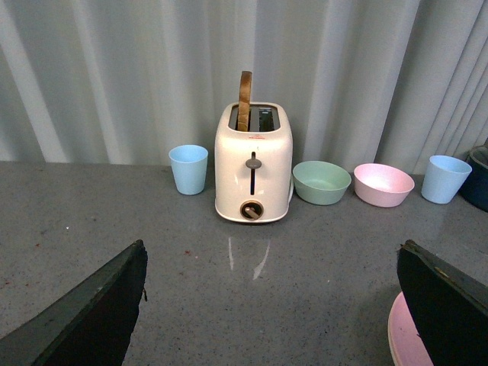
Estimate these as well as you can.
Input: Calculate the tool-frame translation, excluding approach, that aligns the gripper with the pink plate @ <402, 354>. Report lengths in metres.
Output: The alignment correction needed for the pink plate @ <402, 354> in gripper coordinates is 0.169 metres right and 0.262 metres down.
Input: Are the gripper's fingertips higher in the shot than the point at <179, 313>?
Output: Yes.
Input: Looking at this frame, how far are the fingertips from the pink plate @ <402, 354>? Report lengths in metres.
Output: The pink plate @ <402, 354> is located 0.334 metres from the end effector's fingertips.
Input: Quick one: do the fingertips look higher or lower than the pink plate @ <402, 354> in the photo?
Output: In the photo, the fingertips appear higher than the pink plate @ <402, 354>.
